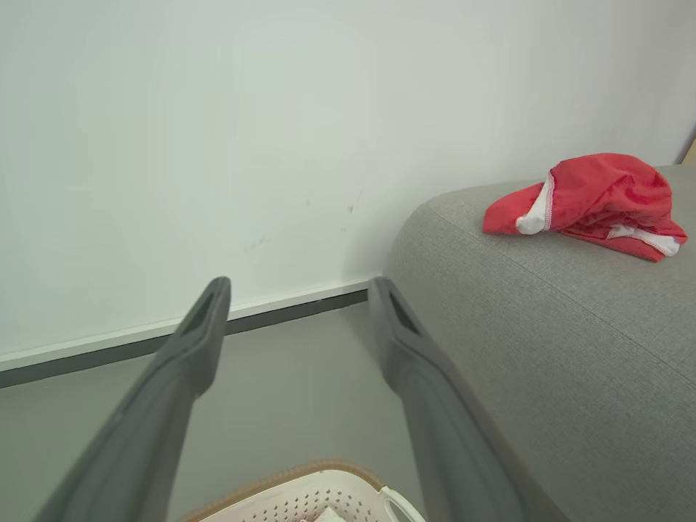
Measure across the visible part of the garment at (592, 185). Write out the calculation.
Actual size ≈ 10.7 cm
Endpoints: (583, 239), (598, 153)
Size in the image = √((598 − 583)² + (239 − 153)²) = 87 px
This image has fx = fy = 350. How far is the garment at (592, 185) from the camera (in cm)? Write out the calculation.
Distance = focal length × actual size / size in the image = 350 × 10.7 / 87 = 43.0 cm
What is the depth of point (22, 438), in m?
0.516
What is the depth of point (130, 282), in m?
0.592
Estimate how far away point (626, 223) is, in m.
0.421
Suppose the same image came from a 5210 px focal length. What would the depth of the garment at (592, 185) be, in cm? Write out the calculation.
Distance = focal length × actual size / size in the image = 5210 × 10.7 / 87 = 640.8 cm
